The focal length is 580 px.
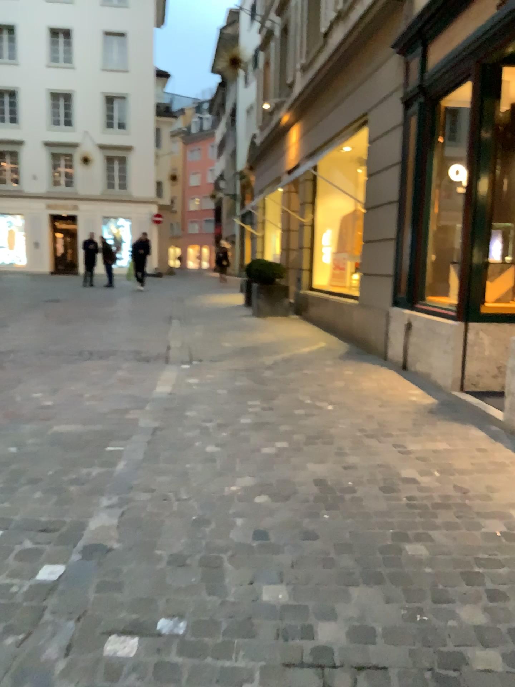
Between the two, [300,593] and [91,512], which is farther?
[91,512]

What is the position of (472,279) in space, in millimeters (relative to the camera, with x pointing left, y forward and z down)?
(-1787, 4773, -471)

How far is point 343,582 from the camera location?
7.00 feet

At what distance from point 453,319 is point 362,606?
345 cm

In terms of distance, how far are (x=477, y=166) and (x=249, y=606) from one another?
399 cm

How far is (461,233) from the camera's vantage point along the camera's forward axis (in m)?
4.83

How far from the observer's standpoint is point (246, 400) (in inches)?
183

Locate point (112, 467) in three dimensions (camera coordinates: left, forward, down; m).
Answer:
(0.79, 3.16, 0.72)

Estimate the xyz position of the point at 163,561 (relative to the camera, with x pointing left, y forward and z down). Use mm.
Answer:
(360, 2238, 873)

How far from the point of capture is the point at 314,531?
2.52 m

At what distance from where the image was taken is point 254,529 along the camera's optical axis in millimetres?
2529

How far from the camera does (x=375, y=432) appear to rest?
3893 mm

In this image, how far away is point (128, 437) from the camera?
12.0 feet

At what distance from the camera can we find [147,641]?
1.78m

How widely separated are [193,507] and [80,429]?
1368 mm

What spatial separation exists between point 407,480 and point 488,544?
700 millimetres

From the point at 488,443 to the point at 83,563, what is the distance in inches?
104

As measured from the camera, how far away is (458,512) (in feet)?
8.87

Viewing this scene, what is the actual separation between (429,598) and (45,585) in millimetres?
1360

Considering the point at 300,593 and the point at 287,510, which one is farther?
the point at 287,510
